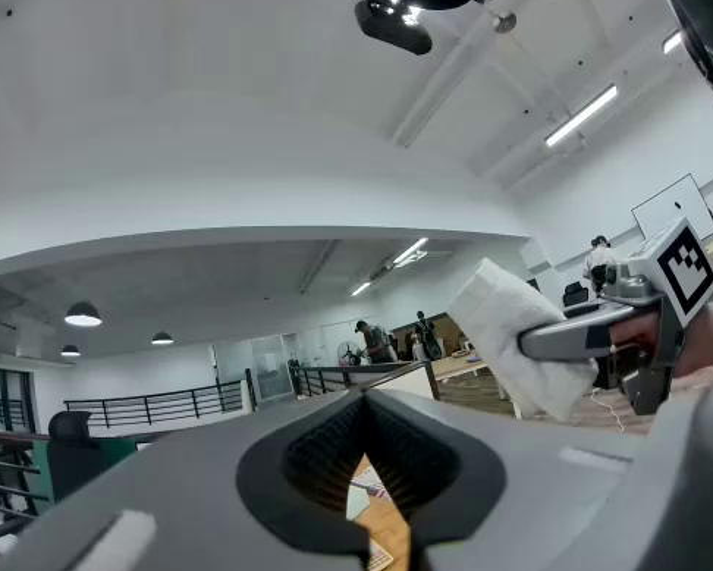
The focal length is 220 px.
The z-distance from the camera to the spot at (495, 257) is 4.32 metres.
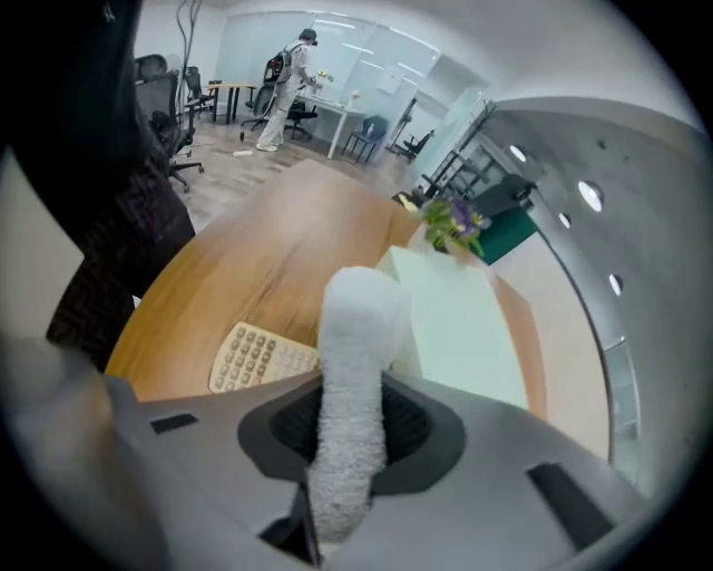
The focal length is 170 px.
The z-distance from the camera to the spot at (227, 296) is 0.17 metres.
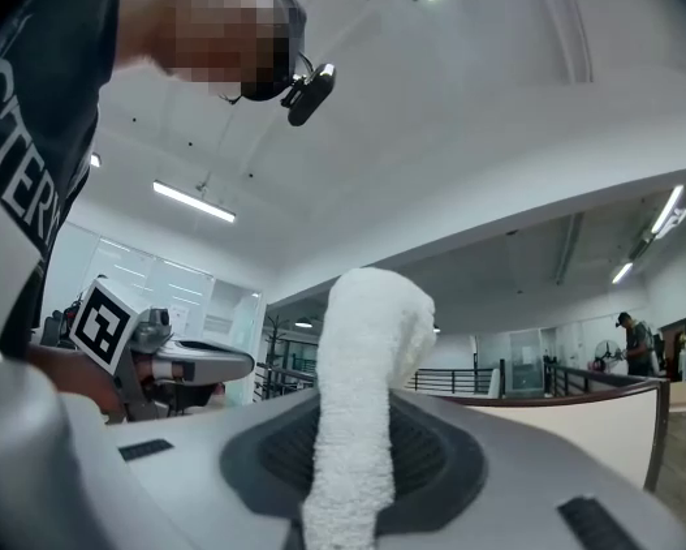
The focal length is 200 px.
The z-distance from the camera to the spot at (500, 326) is 4.13 metres.
